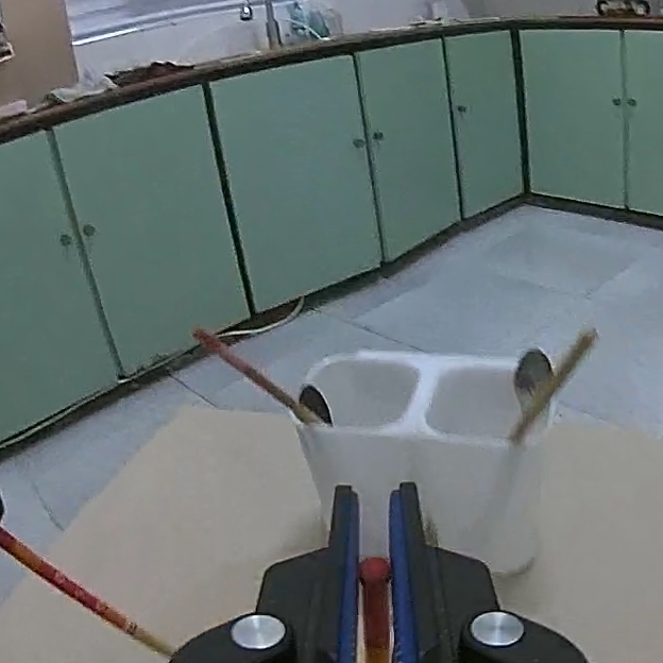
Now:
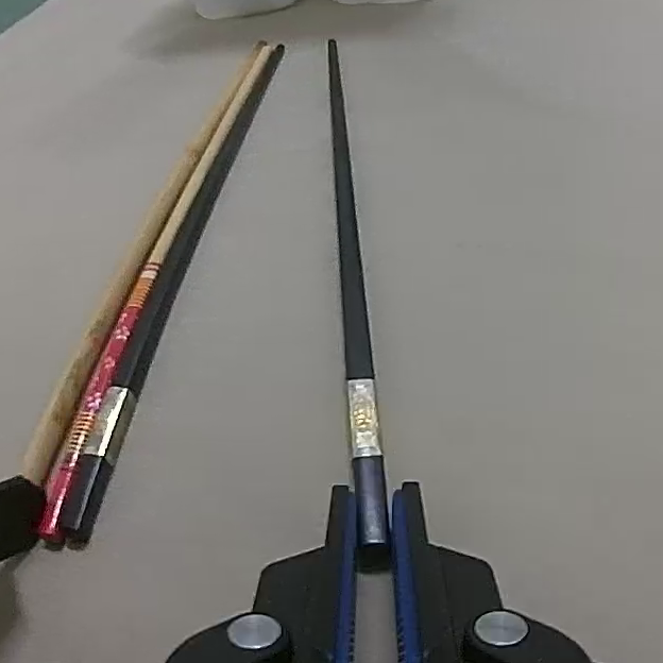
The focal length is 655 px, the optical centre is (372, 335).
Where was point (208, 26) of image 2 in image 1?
hidden
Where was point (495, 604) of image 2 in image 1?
on the gripper
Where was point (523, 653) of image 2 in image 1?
on the gripper
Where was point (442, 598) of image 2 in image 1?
on the gripper
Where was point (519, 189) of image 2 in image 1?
out of view
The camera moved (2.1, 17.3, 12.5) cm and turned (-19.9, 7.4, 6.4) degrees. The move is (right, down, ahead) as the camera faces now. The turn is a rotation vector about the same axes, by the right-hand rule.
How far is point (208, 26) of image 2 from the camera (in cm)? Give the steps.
Same point in image 1: hidden, so can't triangulate
Estimated depth: about 32.0 cm
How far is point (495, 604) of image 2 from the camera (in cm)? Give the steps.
Same point in image 1: it moves with the camera, so can't triangulate
Estimated depth: about 8.5 cm
